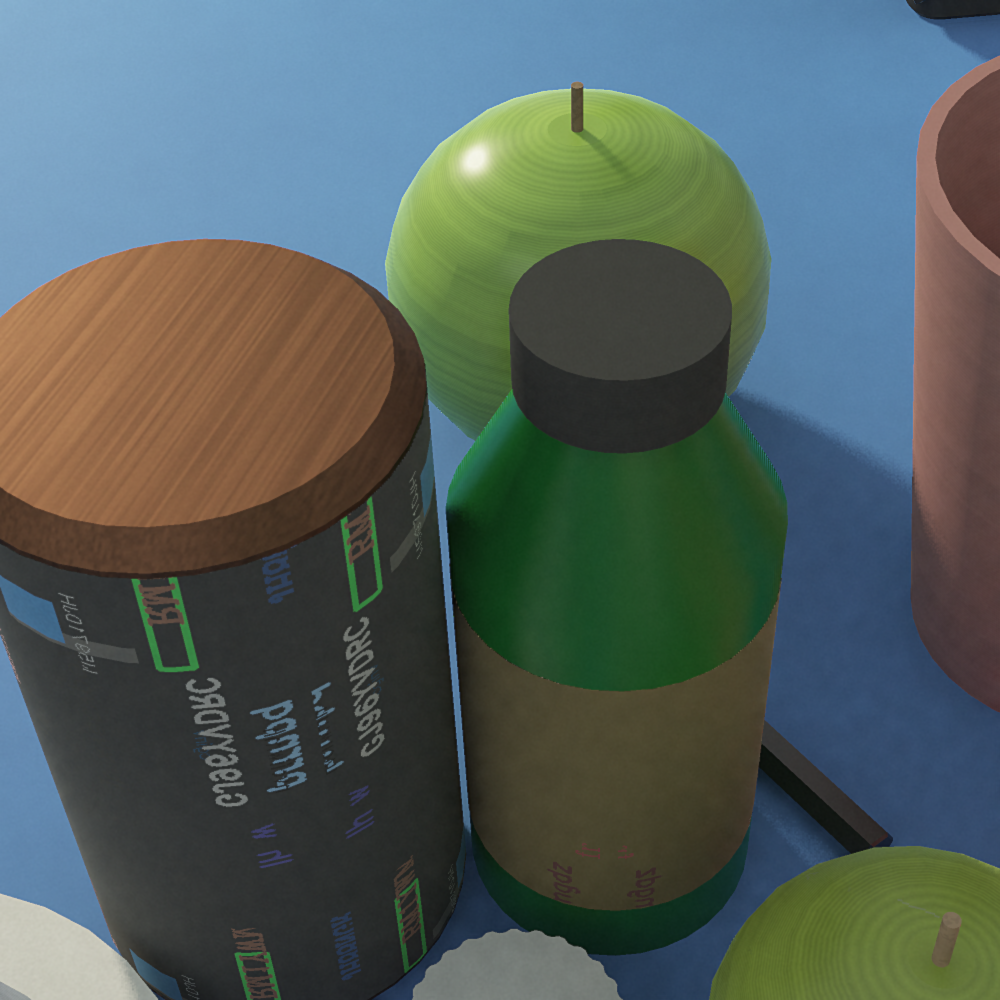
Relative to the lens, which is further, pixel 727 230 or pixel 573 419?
pixel 727 230

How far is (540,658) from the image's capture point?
0.821ft

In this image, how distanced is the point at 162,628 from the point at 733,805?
0.112m

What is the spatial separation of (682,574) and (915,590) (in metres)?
0.122

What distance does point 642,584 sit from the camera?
0.240 meters

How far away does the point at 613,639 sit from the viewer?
243mm

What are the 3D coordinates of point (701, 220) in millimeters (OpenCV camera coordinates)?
(40, -55, 343)

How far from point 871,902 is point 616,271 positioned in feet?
0.316

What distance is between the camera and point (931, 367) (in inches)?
11.68

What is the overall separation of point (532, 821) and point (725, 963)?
40 millimetres

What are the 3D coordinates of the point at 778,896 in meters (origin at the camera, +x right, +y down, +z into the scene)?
(0.042, 0.060, 0.260)

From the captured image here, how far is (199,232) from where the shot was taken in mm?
457

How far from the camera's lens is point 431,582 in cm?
24.9

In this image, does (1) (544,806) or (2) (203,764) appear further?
(1) (544,806)

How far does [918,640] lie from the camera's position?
35.1 centimetres

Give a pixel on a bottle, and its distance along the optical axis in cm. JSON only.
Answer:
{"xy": [615, 604], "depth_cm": 24.1}

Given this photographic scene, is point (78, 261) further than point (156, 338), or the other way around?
point (78, 261)

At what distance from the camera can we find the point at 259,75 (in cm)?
51.0
